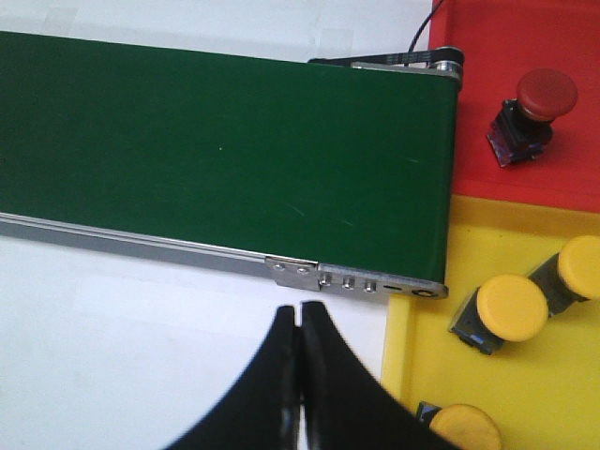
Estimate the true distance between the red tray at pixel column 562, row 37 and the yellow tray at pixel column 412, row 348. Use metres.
0.308 m.
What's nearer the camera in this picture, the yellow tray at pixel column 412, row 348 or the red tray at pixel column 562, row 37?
The yellow tray.
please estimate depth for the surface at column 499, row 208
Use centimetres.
33.9 cm.
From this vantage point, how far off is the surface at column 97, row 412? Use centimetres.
33.2 cm.
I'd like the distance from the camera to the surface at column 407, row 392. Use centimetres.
30.9 cm.
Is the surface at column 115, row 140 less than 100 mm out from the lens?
No.
